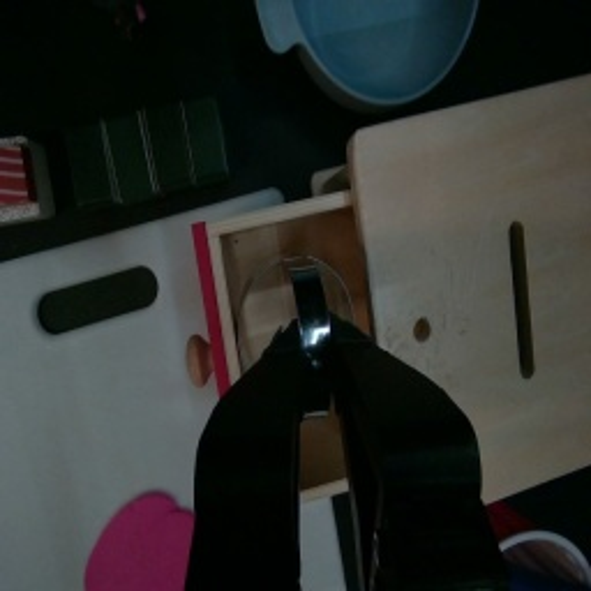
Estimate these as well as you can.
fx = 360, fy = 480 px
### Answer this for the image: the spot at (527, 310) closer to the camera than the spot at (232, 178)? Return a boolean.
True

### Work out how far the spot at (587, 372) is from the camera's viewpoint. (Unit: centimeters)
18.4cm.

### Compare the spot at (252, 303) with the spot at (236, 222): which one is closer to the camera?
The spot at (236, 222).

